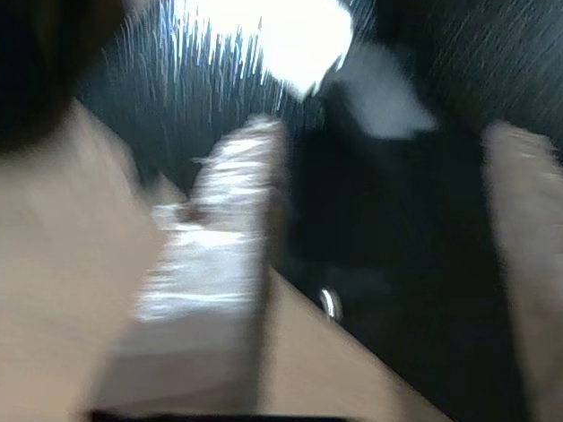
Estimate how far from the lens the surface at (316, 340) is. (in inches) 17.3
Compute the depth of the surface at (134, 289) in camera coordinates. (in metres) 0.435
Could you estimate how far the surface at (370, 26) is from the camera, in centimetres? 21.2
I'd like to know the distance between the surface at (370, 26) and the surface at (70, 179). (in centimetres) 26.6
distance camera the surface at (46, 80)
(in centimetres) 35.4
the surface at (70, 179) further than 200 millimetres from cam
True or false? True
